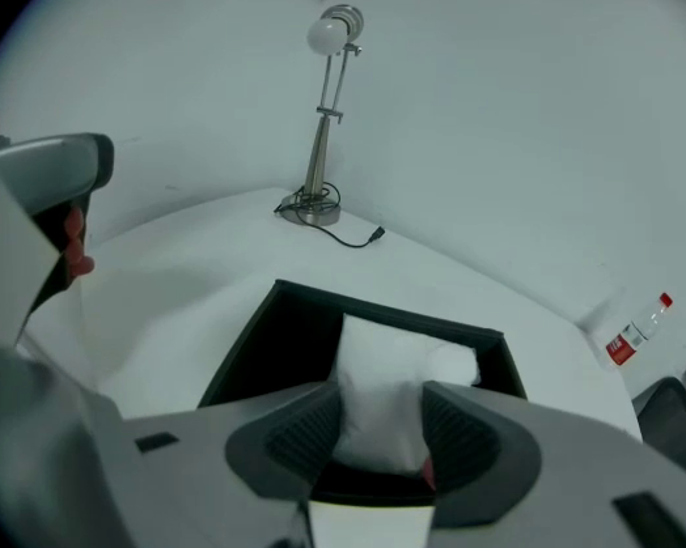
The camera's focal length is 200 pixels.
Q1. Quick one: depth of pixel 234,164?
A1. 538 mm

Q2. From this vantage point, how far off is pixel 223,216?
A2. 451 mm

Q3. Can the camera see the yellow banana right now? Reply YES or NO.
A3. NO

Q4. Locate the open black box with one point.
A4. 261,345

